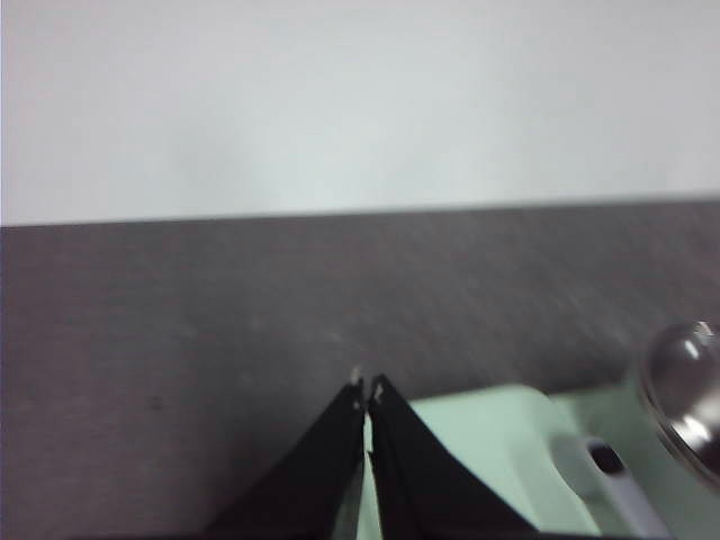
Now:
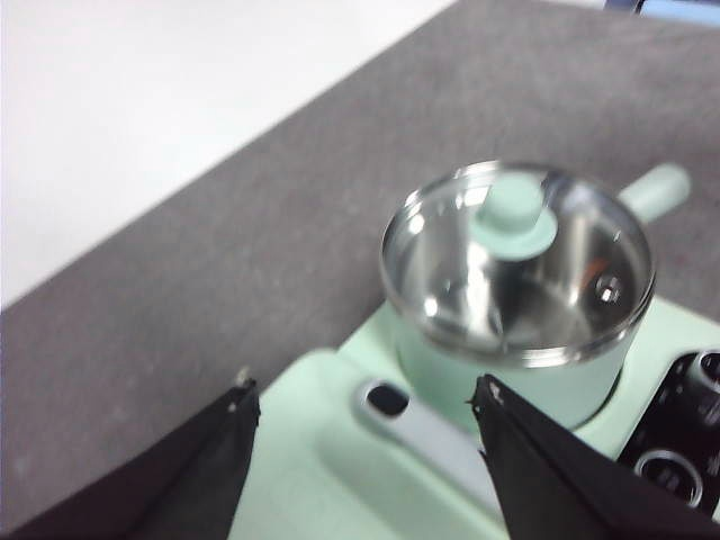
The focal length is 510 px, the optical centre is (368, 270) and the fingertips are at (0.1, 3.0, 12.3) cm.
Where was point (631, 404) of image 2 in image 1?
out of view
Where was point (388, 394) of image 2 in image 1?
[609, 456]
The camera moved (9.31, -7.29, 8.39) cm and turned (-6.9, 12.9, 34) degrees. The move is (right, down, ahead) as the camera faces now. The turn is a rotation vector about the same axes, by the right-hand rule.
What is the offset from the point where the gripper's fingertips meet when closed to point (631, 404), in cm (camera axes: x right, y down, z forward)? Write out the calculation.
Same point in image 1: out of view, so can't triangulate
Estimated depth ≈ 32.5 cm
Right of the camera ≈ 16.6 cm
Down from the camera ≈ 8.5 cm
Offset = (right, down, depth) − fingertips = (16.6, 8.5, 32.5) − (0.1, 3.0, 12.3) = (16.5, 5.5, 20.2) cm
Between the fingers? no
